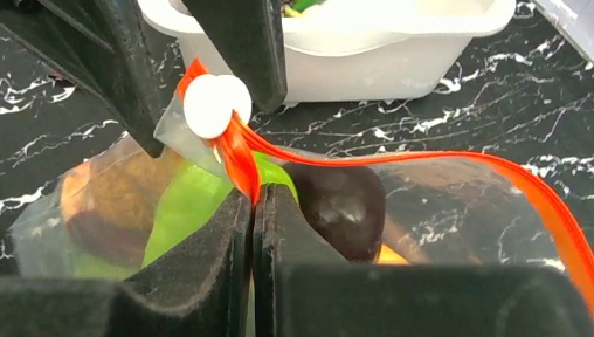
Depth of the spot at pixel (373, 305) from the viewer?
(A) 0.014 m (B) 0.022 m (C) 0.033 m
C
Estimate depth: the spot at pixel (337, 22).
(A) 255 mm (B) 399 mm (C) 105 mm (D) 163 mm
B
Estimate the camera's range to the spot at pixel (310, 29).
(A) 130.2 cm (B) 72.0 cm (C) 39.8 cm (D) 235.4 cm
C
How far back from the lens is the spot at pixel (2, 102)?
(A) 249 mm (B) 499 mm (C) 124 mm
B
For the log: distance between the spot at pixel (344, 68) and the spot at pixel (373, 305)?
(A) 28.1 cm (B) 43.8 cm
B
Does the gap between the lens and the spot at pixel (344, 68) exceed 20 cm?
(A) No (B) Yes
B
